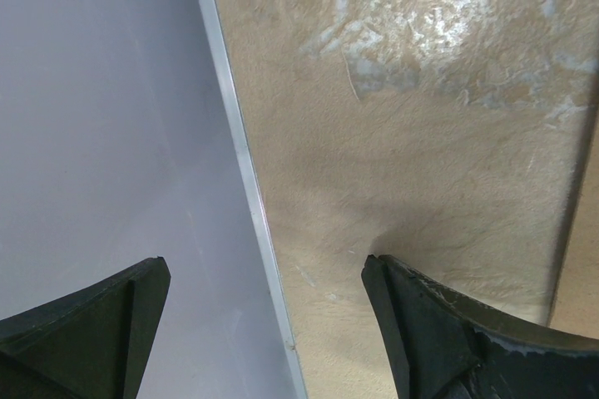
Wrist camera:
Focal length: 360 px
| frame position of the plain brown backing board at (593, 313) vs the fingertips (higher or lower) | Lower |
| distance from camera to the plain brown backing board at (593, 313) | 11.6 cm |
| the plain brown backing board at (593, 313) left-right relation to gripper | Right |
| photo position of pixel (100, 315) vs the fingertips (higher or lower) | Lower |
